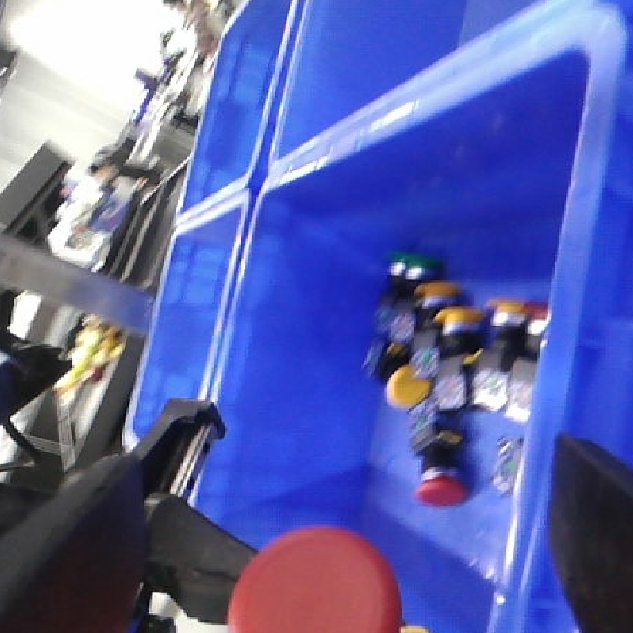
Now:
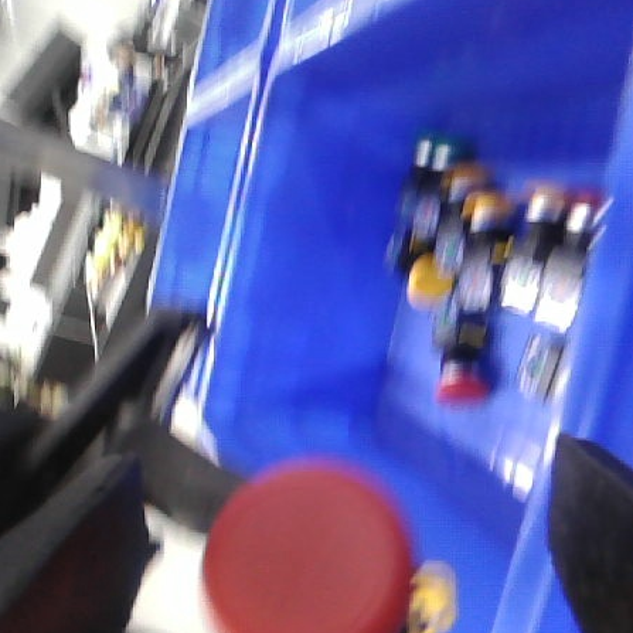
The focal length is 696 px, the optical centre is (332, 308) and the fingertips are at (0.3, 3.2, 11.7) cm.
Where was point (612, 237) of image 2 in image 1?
[556, 337]
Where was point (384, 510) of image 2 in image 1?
[377, 559]
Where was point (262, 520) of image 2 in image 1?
[277, 574]
